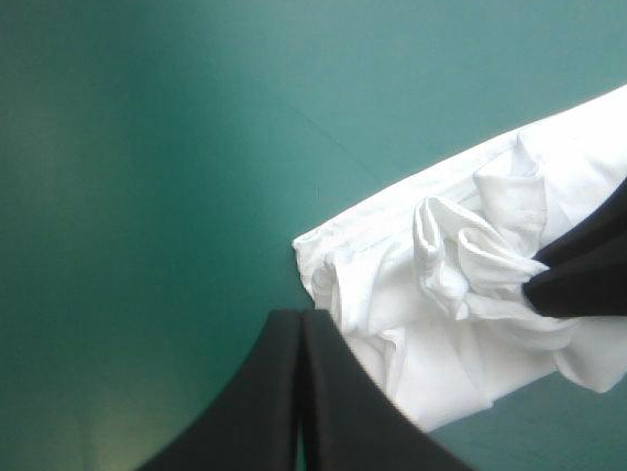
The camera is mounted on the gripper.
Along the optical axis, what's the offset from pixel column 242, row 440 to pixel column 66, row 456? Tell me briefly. Pixel column 66, row 456 sits 285 millimetres further back.
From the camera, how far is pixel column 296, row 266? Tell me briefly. Maybe 373 millimetres.
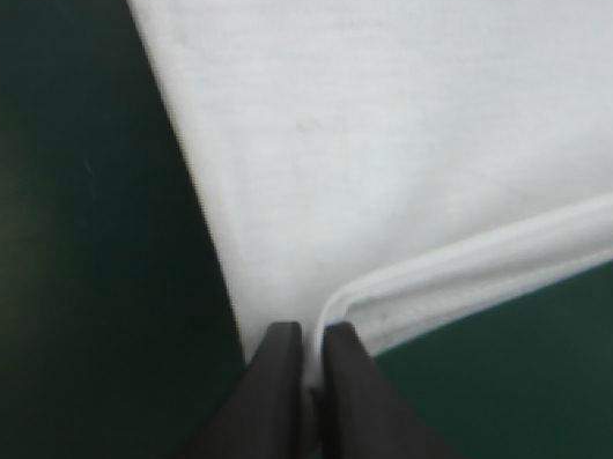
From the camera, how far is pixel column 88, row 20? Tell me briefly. Maybe 140 millimetres.
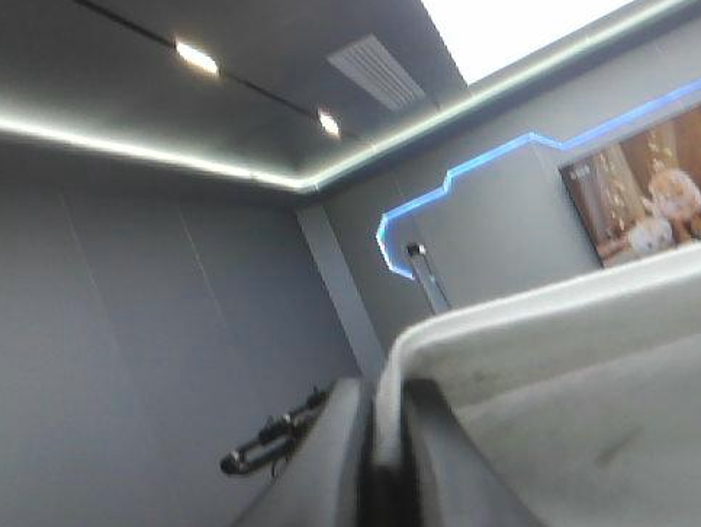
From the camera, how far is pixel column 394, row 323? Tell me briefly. Maybe 4916 millimetres.
